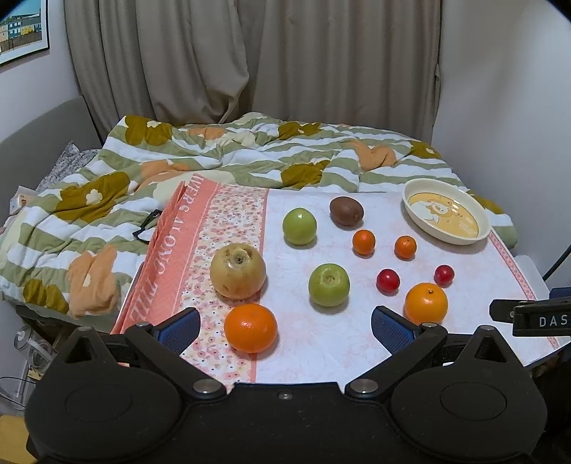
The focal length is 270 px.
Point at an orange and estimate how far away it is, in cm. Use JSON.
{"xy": [250, 326], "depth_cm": 26.9}
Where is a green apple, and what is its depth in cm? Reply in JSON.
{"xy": [330, 286], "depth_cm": 30.7}
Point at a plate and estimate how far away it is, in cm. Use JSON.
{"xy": [439, 216], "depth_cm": 46.5}
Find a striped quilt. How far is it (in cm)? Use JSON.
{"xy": [72, 260], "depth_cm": 64.0}
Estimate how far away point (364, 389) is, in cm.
6.0
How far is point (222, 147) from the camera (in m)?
1.029
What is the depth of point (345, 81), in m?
1.258
